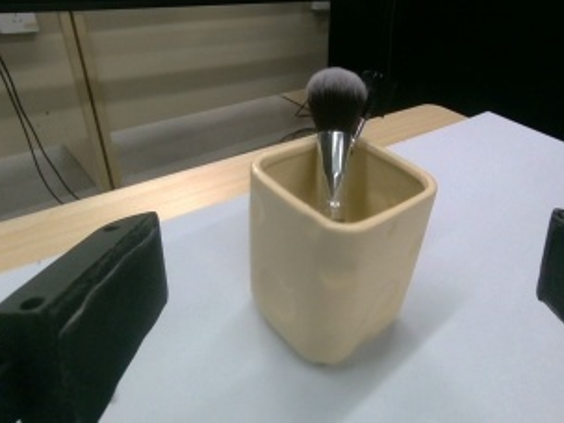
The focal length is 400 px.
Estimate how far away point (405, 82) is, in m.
1.445
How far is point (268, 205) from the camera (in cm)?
20.3
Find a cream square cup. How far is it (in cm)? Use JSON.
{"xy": [338, 256], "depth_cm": 18.2}
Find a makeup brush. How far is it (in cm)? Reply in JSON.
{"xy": [336, 117], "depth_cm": 22.6}
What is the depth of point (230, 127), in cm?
177.6
